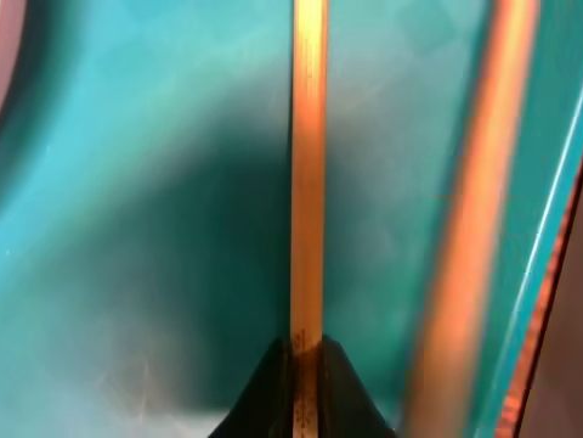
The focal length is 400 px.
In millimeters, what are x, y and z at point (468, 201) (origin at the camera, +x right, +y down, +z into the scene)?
(43, -4, 94)

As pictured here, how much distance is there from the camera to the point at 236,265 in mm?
96

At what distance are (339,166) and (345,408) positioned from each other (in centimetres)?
5.3

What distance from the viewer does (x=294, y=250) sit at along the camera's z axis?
9.3 cm

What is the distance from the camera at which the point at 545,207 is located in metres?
0.086

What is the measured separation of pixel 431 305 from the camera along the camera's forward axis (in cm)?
9.7

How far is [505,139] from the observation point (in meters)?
0.091

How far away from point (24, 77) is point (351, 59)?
7.4cm

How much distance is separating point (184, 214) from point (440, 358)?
72 millimetres

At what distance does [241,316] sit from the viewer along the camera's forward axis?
0.319 feet

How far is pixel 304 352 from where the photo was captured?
0.305 feet

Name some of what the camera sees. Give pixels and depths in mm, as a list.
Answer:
- inner stick (306, 183): 92 mm

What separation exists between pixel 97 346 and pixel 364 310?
0.066 meters

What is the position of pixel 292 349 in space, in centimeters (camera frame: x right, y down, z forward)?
(0.0, 3.1, 9.4)

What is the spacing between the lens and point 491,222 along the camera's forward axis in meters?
0.093
